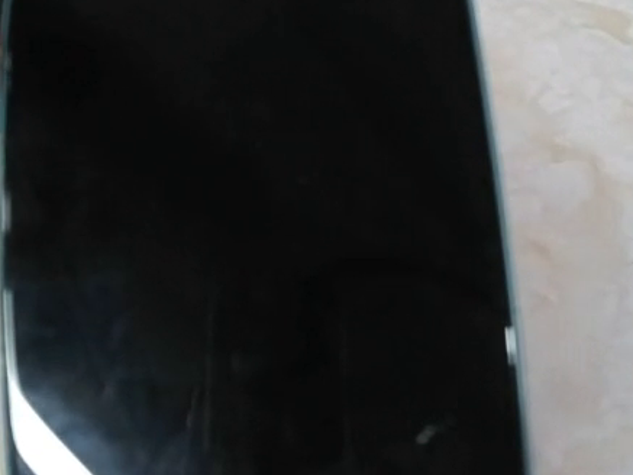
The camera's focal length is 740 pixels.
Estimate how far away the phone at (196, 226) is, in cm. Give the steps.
Real size: about 6.7 cm
Edge pixels: (2, 231), (500, 219)
Size in the image = sqrt((500 - 2)^2 + (231 - 219)^2) = 498 px
Distance from the camera = focal length * real size / size in the image = 740 * 6.7 / 498 = 10.0 cm
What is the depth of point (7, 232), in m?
0.096
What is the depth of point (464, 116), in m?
0.100
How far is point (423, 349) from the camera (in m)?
0.094
